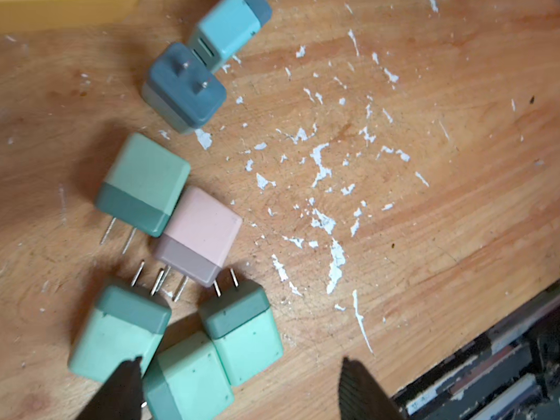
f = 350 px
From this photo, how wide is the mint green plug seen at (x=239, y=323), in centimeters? 3.9
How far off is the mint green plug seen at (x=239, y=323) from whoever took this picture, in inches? 8.4
